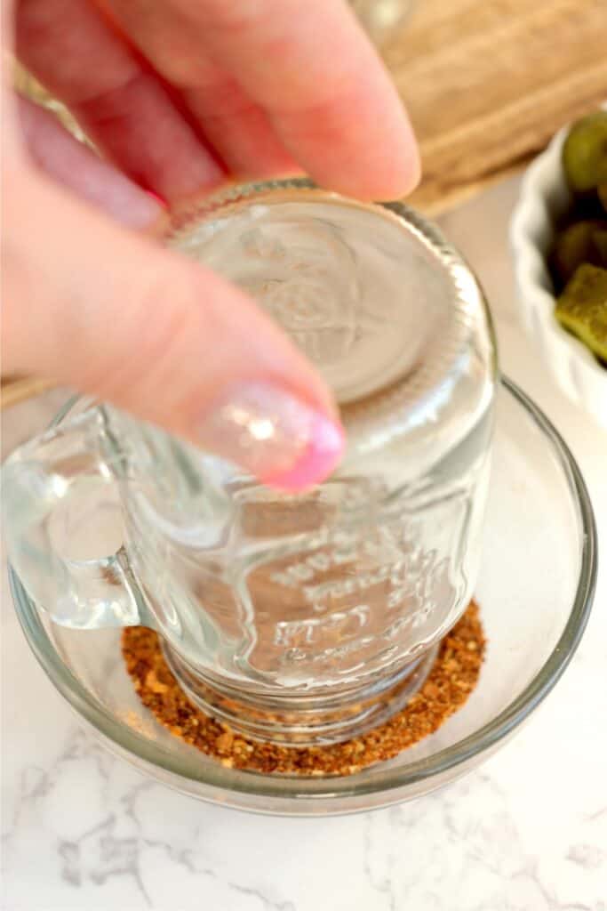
- Depth order question: does point (226, 516) come after the clear glass dish at (510, 616) going away from the camera?
= No
- Are the camera and point (51, 715) separated by more than 20 cm?
= Yes
- I'd like the distance from the camera to point (238, 211). Report lengths in cm. Leave out the unit.
= 35.6
- How far from the camera would you say point (364, 215) is in cm? Leave out the unit.
= 35.5
- Next, the distance between point (238, 211) and the clear glass dish at (510, 616). Report lengths in cm. Leave out the unit.
= 12.7
